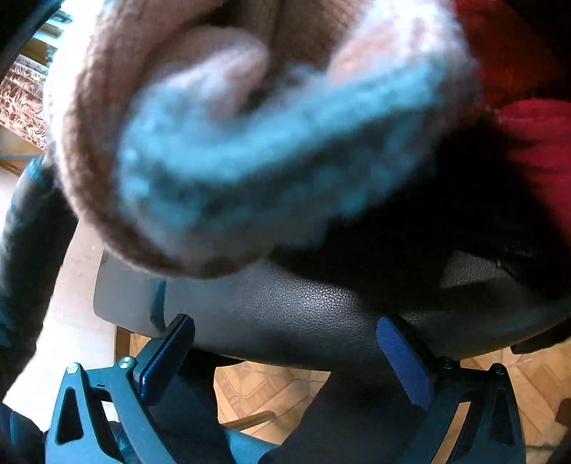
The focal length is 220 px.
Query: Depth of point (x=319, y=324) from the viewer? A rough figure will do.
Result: Estimated at 6 inches.
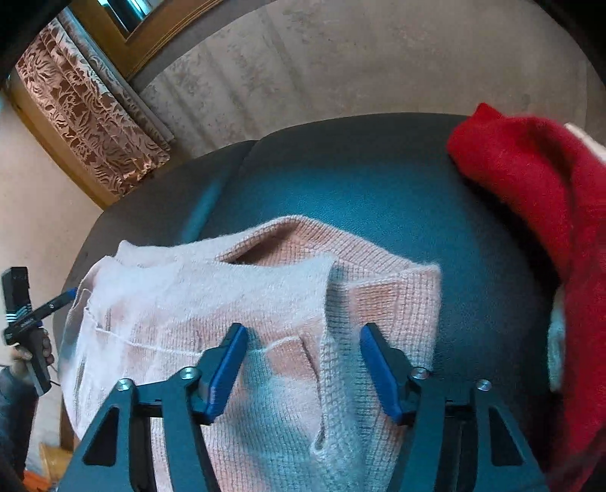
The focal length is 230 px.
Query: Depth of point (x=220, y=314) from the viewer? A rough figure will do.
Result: Estimated at 6 inches.
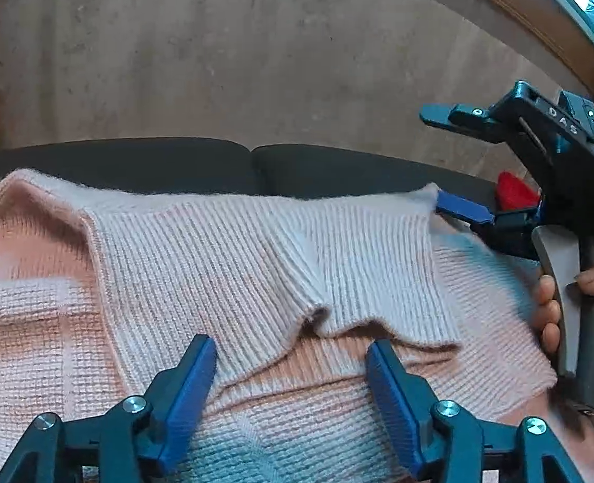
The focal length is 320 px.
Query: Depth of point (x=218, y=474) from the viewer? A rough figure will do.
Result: Estimated at 3 inches.
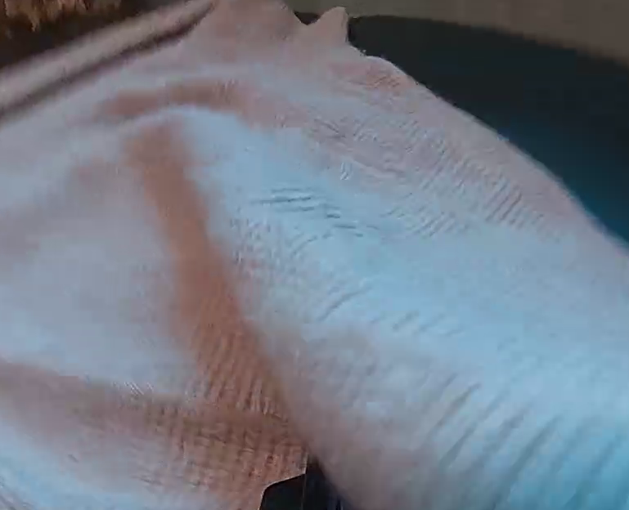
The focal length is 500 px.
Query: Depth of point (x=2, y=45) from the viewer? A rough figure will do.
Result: Estimated at 26 inches.
